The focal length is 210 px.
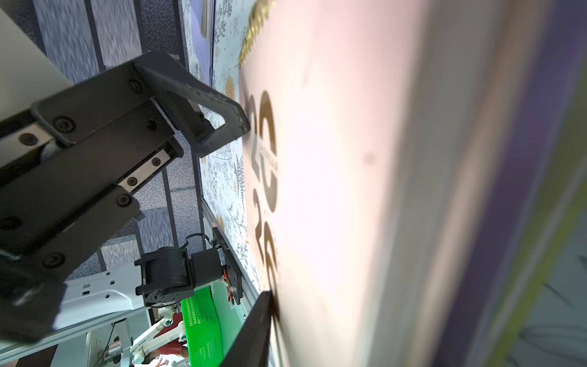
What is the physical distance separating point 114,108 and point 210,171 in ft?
1.138

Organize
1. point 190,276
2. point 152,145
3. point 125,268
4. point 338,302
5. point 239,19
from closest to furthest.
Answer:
point 338,302 → point 152,145 → point 239,19 → point 125,268 → point 190,276

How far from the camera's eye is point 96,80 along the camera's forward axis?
0.378 ft

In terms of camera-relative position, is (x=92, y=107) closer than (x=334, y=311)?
No

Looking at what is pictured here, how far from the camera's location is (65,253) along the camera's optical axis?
0.109 m

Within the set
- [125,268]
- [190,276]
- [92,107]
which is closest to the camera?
[92,107]

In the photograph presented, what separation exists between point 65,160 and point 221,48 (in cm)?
22.9

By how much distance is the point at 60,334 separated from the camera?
34.7 cm

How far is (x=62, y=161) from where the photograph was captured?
0.357 ft

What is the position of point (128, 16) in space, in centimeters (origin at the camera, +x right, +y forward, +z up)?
(-42.0, 51.3, 39.3)

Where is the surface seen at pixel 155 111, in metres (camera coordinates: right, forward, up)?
(-0.100, 0.146, 0.049)

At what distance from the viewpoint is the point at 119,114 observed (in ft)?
0.415

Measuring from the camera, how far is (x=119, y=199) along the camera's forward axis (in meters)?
0.127

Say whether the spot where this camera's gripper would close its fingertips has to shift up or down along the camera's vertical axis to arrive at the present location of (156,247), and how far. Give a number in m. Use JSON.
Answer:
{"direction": "down", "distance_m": 0.138}

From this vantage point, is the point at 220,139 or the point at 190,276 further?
the point at 190,276

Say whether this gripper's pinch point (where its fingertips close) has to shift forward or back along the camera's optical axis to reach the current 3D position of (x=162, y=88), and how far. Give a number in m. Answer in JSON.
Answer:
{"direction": "forward", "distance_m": 0.034}

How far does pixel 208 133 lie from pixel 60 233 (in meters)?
0.093

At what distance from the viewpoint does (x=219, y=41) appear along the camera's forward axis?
0.279 meters

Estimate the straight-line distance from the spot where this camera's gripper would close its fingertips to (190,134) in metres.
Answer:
0.127

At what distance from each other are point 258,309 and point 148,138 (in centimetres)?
13.1

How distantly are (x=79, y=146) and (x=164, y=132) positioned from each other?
47 millimetres

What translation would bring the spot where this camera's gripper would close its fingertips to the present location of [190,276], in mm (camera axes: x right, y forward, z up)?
(-202, 295, -111)

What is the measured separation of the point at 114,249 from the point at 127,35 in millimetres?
551

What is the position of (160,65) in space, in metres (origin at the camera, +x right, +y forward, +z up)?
(-0.081, 0.122, 0.066)

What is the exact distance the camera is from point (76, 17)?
1.552 feet

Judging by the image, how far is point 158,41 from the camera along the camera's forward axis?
55.3 centimetres
